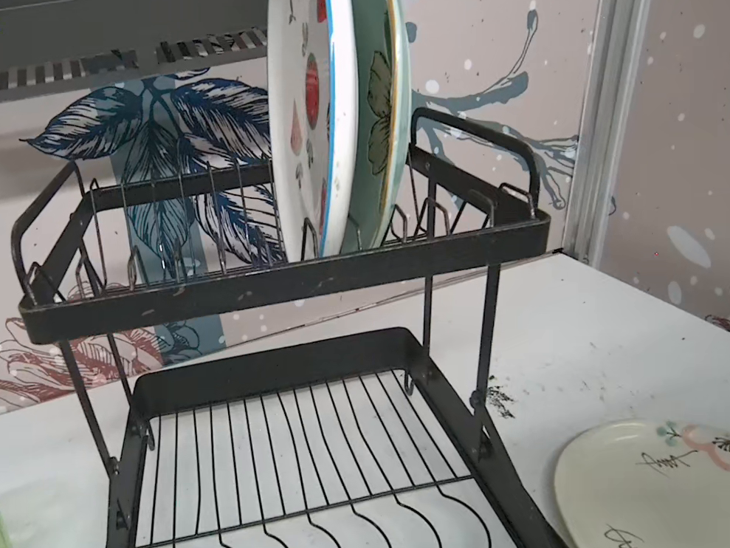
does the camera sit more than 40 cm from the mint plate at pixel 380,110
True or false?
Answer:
False.
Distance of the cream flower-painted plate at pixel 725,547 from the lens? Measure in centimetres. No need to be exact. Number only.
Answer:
39
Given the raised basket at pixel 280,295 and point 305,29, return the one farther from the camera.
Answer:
point 305,29
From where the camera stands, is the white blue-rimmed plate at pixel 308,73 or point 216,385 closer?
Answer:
white blue-rimmed plate at pixel 308,73
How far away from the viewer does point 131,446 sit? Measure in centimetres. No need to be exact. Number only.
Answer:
39
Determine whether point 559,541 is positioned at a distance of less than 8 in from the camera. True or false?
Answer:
False.
